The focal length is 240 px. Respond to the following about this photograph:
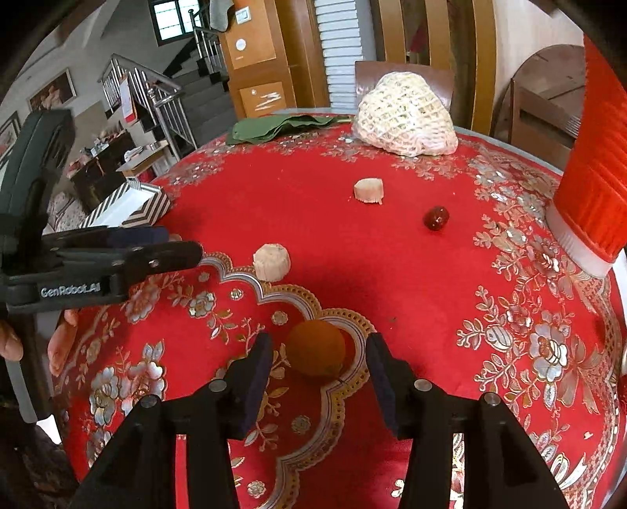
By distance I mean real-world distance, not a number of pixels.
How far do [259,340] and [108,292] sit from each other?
0.079 m

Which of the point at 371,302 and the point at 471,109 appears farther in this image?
the point at 471,109

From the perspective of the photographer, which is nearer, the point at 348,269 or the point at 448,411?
the point at 448,411

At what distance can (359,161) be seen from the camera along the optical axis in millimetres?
295

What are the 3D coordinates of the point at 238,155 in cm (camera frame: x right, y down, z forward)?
(-13.9, -22.0, 37.8)

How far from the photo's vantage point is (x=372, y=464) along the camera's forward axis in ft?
0.333

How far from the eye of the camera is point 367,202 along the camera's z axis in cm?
23.2

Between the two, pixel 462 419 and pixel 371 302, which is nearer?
pixel 462 419

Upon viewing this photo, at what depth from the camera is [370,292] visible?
0.171m

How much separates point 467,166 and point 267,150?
12.62 inches

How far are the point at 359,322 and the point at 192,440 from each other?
12.7cm

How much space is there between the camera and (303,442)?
0.115m

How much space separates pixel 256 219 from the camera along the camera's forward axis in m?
0.244

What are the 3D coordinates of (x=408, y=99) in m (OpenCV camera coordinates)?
(0.128, -0.247, 0.247)

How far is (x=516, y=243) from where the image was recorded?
0.584 ft

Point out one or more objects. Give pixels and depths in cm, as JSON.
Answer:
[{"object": "orange fruit", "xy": [316, 348], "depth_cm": 12.6}, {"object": "white cover", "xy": [406, 115], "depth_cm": 25.7}, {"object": "desk cloth", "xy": [392, 274], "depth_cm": 17.8}, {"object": "small red fruit", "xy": [436, 218], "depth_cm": 19.2}]

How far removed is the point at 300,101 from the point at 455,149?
87.7cm

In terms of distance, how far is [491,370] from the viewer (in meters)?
0.119
